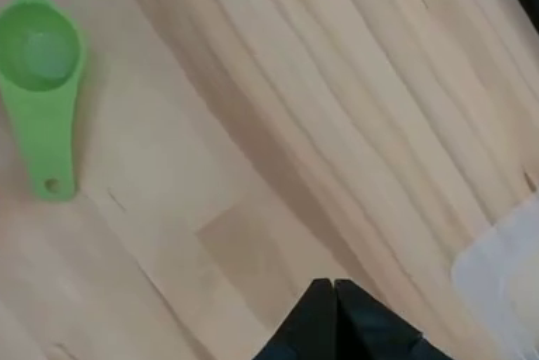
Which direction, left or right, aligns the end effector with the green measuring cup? Left, as far as I can tell.
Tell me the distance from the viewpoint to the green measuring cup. Around 309mm.
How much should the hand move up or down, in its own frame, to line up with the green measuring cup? Shift 55mm up to line up.
